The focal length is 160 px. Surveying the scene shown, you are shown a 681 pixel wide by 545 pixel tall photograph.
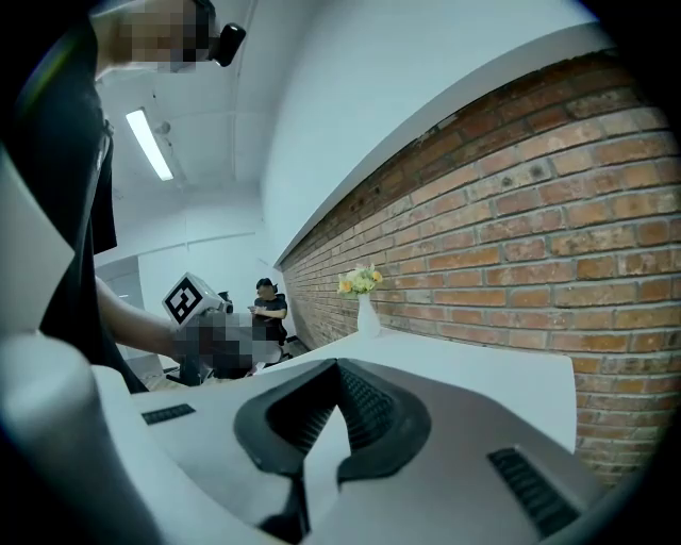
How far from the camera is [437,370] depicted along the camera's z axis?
352mm

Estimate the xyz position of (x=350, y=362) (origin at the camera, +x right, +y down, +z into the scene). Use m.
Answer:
(0.007, 0.058, 0.100)

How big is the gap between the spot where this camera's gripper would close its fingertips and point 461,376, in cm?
40.9

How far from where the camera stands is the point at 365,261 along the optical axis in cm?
79.5

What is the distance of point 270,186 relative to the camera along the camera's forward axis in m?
1.786

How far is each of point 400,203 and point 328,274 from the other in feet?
2.463

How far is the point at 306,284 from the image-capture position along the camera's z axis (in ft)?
5.457

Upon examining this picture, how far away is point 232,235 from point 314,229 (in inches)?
81.08

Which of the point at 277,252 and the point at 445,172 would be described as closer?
the point at 445,172

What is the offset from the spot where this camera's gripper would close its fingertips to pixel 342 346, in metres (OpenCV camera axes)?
(0.014, 0.243, 0.536)

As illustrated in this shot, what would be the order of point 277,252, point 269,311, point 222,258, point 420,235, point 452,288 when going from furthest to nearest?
point 222,258, point 277,252, point 269,311, point 420,235, point 452,288

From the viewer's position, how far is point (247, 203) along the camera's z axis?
2.572m

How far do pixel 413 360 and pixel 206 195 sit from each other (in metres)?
3.619

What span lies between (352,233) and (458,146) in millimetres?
605

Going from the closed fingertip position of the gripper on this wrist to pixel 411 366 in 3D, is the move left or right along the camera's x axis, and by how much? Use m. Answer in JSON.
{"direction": "right", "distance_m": 0.212}

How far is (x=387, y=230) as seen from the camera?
0.636m

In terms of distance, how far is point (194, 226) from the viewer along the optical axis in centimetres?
211.5

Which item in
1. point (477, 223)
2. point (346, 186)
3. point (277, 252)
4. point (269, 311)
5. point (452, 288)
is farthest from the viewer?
point (277, 252)

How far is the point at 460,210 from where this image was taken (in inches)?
14.96

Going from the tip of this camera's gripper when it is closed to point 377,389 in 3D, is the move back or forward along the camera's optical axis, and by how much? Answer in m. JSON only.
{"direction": "back", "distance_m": 0.037}

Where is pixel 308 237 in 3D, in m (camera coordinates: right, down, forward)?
(-0.291, -0.343, 1.402)

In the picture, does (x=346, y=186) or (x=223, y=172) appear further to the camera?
(x=223, y=172)

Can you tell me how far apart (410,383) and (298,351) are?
250.0 cm

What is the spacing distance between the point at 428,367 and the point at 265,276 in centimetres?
278.4

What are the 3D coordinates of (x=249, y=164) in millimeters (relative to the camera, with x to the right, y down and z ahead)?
(-1464, -1802, 2075)

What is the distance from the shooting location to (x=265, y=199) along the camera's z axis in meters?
2.238

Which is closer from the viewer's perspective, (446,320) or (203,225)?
(446,320)
